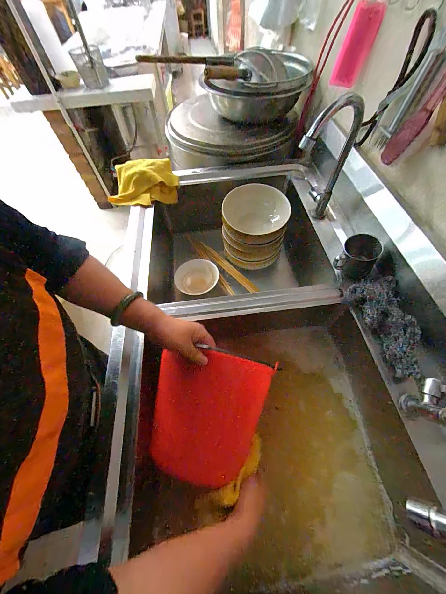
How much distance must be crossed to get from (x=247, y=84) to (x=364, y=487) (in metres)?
1.109

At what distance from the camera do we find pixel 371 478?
0.460 meters

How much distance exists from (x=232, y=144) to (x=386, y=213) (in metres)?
0.547

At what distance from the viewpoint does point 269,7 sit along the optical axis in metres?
1.073

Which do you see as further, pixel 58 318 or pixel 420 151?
pixel 420 151

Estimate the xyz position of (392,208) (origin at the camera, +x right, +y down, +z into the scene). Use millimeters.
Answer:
(420, -219, 555)

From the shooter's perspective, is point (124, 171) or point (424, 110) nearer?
point (424, 110)

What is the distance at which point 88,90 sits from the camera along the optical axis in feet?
4.603

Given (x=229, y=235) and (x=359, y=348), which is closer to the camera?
(x=359, y=348)

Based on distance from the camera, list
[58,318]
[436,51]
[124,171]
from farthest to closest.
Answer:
[124,171] → [436,51] → [58,318]

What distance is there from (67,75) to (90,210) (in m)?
0.816

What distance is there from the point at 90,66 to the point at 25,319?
5.893 ft

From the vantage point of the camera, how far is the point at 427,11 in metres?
0.384

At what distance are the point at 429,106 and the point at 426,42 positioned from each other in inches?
4.84

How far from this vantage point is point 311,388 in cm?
55.4

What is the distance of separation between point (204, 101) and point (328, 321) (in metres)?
1.147

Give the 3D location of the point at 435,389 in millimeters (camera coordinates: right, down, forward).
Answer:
(331, 144, 349)

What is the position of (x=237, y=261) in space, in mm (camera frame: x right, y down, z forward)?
(51, -122, 768)

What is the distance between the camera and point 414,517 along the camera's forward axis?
0.412 metres

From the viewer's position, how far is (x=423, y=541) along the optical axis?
39.4cm

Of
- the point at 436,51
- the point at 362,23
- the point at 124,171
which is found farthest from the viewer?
the point at 124,171

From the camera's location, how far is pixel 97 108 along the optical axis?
1547mm

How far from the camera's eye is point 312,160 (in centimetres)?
75.3
